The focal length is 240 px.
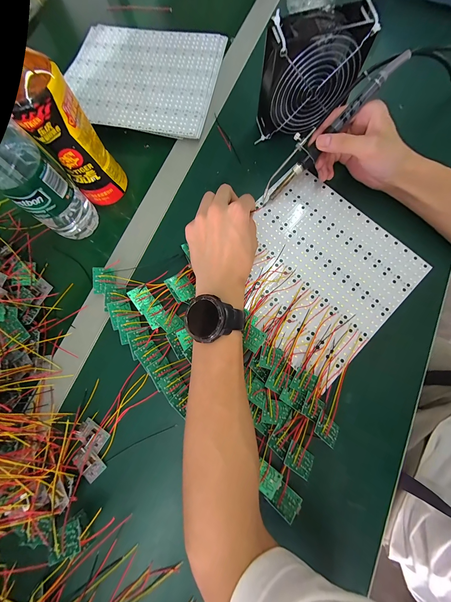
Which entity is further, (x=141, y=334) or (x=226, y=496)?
(x=141, y=334)

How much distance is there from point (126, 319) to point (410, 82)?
59.3 centimetres

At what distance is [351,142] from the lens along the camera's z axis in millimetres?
283

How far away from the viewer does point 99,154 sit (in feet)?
0.997

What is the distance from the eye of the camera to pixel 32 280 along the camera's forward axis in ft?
1.093

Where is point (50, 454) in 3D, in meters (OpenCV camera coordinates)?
(-0.200, 0.176, 0.271)

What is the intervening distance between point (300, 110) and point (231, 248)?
0.244 meters

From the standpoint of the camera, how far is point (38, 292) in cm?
32.7

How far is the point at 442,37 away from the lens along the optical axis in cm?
43.2

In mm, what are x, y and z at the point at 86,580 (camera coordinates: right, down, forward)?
(-149, 298, 254)

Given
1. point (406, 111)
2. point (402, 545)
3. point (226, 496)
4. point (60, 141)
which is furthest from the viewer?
point (406, 111)

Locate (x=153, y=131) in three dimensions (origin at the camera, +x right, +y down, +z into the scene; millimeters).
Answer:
(-111, -261, 365)

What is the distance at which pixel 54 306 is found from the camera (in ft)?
1.070

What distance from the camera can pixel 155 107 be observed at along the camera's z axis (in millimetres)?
377

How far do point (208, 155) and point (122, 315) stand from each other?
0.266 metres

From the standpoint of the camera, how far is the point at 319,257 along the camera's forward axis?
327 millimetres

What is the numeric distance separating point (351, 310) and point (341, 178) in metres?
0.194

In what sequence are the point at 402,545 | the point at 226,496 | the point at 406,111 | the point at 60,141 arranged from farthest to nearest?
1. the point at 406,111
2. the point at 402,545
3. the point at 60,141
4. the point at 226,496

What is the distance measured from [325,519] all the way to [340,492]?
0.109ft

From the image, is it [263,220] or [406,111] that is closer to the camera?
[263,220]

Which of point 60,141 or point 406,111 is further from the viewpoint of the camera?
point 406,111

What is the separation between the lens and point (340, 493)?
0.891 ft

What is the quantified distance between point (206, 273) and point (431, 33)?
619mm
